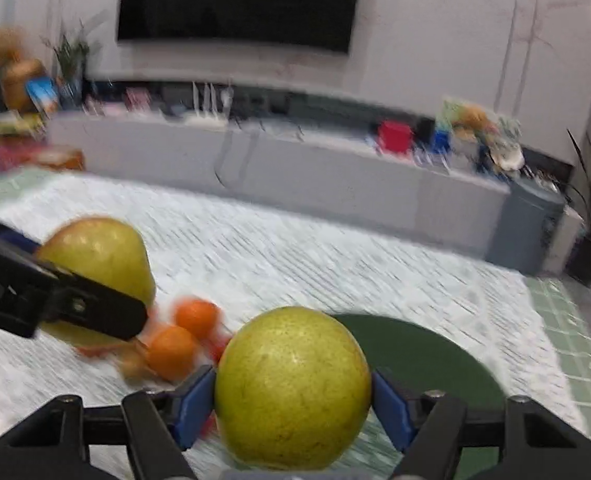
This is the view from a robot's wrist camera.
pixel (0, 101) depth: 1.93 m
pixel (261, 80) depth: 1.81 m
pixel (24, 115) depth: 1.89 m
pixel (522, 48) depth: 1.45 m
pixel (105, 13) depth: 1.77 m
